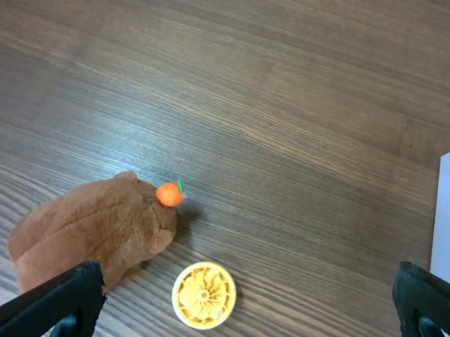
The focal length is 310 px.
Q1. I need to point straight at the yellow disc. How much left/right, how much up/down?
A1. 35 mm to the left, 123 mm down

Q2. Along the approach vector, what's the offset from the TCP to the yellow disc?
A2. 104 mm

